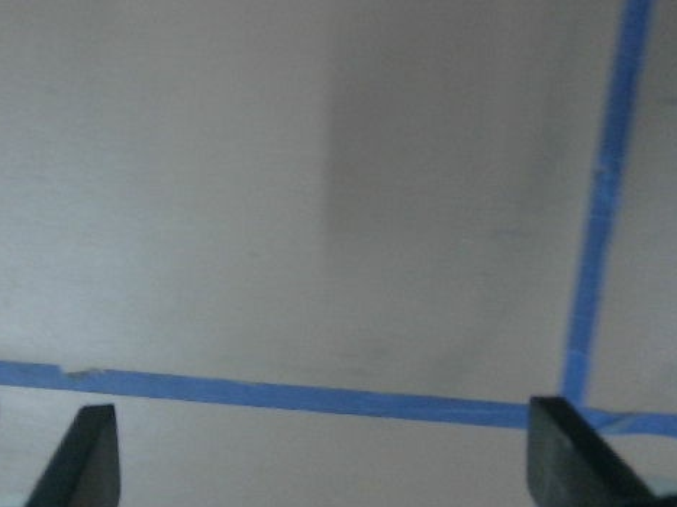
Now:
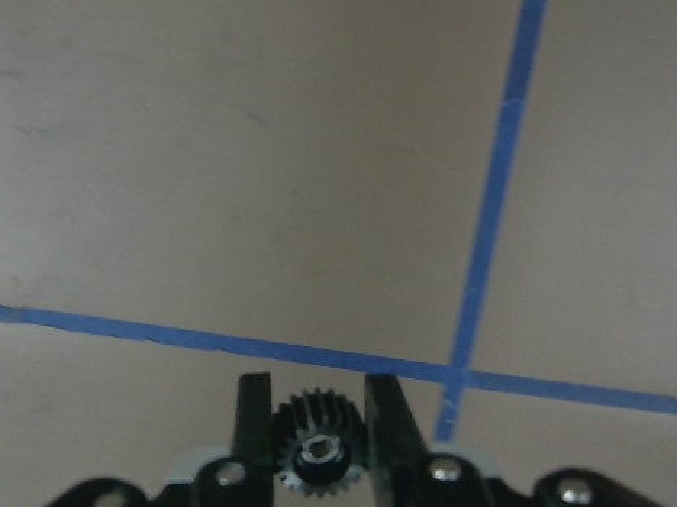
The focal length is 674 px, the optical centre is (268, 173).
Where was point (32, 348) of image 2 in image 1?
[638, 468]
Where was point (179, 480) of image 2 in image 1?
on the gripper
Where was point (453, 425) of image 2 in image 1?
out of view
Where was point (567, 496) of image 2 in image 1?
on the gripper
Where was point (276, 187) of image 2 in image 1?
out of view
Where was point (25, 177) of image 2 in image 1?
[671, 235]
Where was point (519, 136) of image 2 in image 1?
out of view
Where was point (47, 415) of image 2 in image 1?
out of view
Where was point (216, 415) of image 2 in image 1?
out of view
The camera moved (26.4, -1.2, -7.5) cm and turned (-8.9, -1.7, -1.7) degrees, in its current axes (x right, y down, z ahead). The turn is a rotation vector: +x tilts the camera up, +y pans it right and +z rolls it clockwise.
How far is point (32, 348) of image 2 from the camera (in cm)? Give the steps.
In image 1: (638, 468)
Lens distortion: small
Without the rotation = (638, 468) rotated by (8.9, 1.7, 1.7) degrees = (636, 364)
Shift in x = 636 - 32 = 604 px
Pixels from centre = 636 - 268 = 368 px
Depth = (focal length * move right - pixels from centre * move ahead) / shift = (674 * 26.4 - 368 * (-7.5)) / 604 = (17793.6 - (-2760)) / 604 = 20553.6 / 604 = 34.0 cm
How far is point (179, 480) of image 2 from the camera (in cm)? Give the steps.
In image 1: it moves with the camera, so can't triangulate
Depth by eye ≈ 11.4 cm
